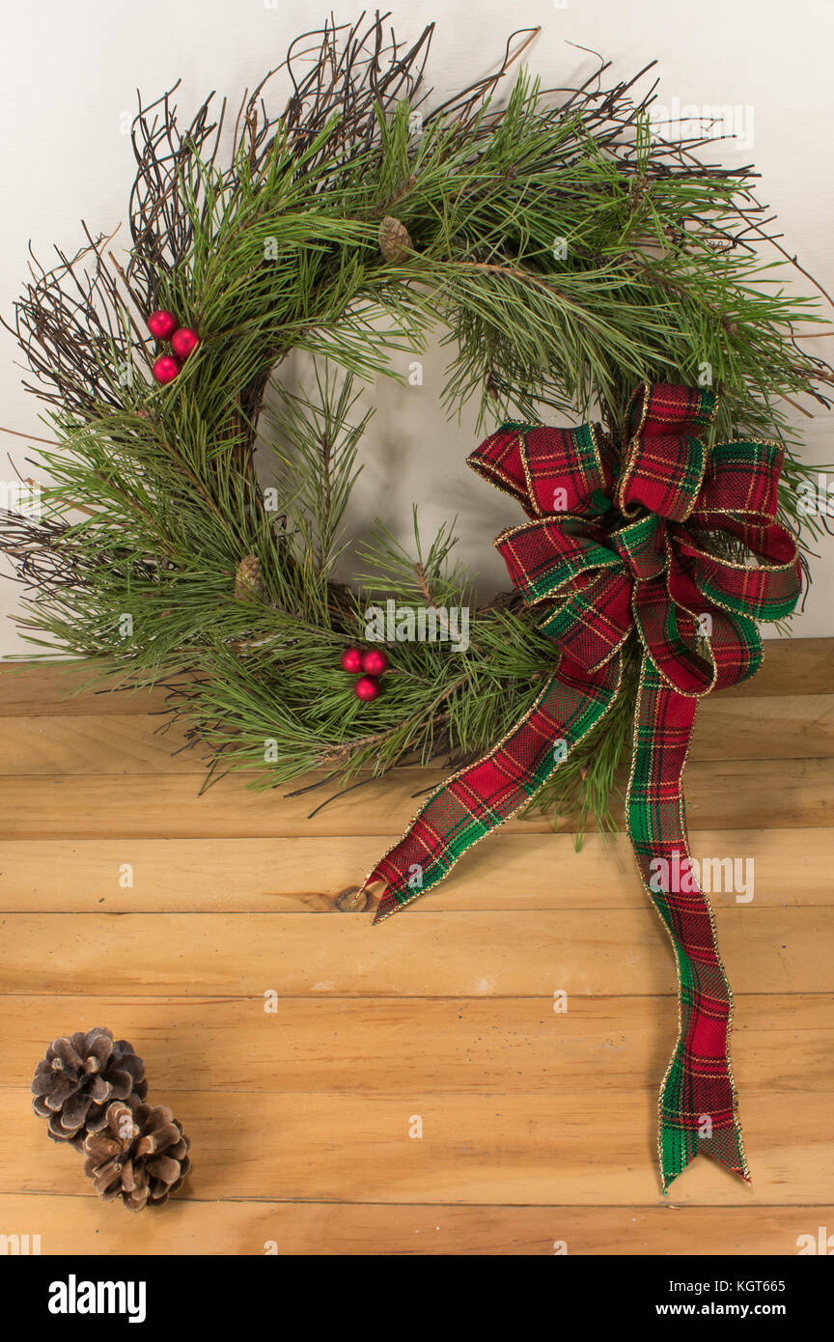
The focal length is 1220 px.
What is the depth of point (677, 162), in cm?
69.1
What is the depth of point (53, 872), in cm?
78.9
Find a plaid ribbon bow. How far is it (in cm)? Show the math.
Location: (684, 637)
Opposite edges: (637, 389), (664, 1188)
Apparent size = √((664 − 637)² + (1188 − 389)²) = 799 px
Actual size ≈ 45.4 cm
Depth = focal length × actual size / apparent size = 1220 × 45.4 / 799 = 69.3 cm
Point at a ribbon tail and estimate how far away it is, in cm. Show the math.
Location: (691, 938)
Opposite edges: (647, 657), (707, 1152)
Apparent size = √((707 − 647)² + (1152 − 657)²) = 499 px
Actual size ≈ 28.9 cm
Depth = focal length × actual size / apparent size = 1220 × 28.9 / 499 = 70.7 cm
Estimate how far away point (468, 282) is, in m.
0.67
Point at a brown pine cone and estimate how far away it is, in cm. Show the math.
Location: (85, 1083)
Opposite edges: (47, 1132), (126, 1040)
Apparent size = √((126 − 47)² + (1132 − 1040)²) = 121 px
Actual size ≈ 6.6 cm
Depth = focal length × actual size / apparent size = 1220 × 6.6 / 121 = 66.5 cm
